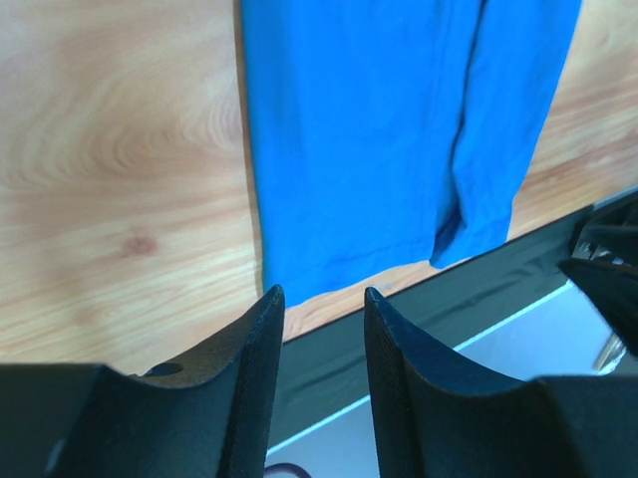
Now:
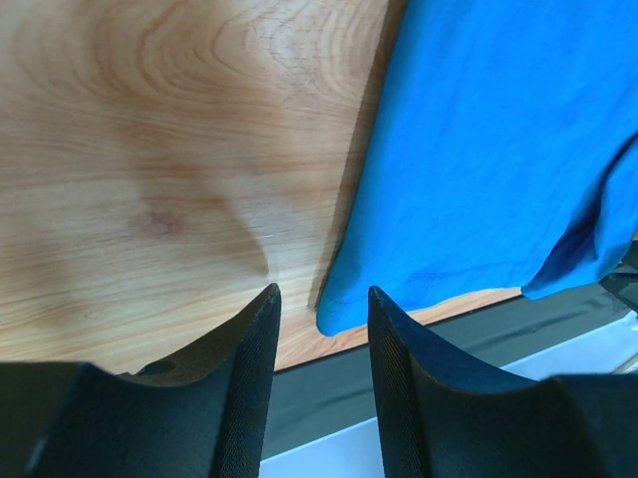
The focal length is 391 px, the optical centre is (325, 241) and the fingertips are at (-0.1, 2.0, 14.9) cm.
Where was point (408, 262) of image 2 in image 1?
[318, 250]
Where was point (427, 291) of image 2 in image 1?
[344, 270]
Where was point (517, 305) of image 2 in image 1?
[445, 279]
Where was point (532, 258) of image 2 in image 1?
[424, 236]
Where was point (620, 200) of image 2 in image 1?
[470, 181]
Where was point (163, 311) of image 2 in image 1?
[156, 307]
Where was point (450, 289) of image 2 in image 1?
[368, 266]
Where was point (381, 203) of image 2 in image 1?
[276, 210]
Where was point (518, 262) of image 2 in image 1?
[414, 241]
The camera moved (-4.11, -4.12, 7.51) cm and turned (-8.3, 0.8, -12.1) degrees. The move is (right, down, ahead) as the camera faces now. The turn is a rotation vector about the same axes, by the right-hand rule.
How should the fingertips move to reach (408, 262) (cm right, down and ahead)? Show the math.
In image 1: (318, 250)
Lens distortion: small
With the camera's turn undone = (318, 250) rotated by (8.3, -0.8, 12.1) degrees = (317, 191)
Disparity in x = 317 − 408 = -91 px
Pixels from centre = 317 − 325 = -8 px
Depth = (focal length × move right − pixels from centre × move ahead) / disparity = (391 × (-4.11) − (-8) × 7.51) / (-91) = (-1607.01 − (-60.08)) / (-91) = -1546.93 / (-91) = 17.0 cm
Right of the camera = (x − centre x) × depth / focal length = (408 − 325) × 17.0 / 391 = 3.6 cm
Down from the camera = (y − centre y) × depth / focal length = (262 − 241) × 17.0 / 391 = 0.9 cm
Offset = (right, down, depth) − fingertips = (3.6, 0.9, 17.0) − (-0.1, 2.0, 14.9) = (3.7, -1.1, 2.1) cm
Between the fingers? no
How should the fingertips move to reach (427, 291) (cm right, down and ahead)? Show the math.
In image 1: (344, 270)
Lens distortion: small
With the camera's turn undone = (344, 270) rotated by (8.3, -0.8, 12.1) degrees = (338, 216)
Disparity in x = 338 − 427 = -89 px
Pixels from centre = 338 − 325 = 13 px
Depth = (focal length × move right − pixels from centre × move ahead) / disparity = (391 × (-4.11) − 13 × 7.51) / (-89) = (-1607.01 − 97.63) / (-89) = -1704.64 / (-89) = 19.2 cm
Right of the camera = (x − centre x) × depth / focal length = (427 − 325) × 19.2 / 391 = 5.0 cm
Down from the camera = (y − centre y) × depth / focal length = (291 − 241) × 19.2 / 391 = 2.5 cm
Offset = (right, down, depth) − fingertips = (5.0, 2.5, 19.2) − (-0.1, 2.0, 14.9) = (5.1, 0.5, 4.3) cm
Between the fingers? no
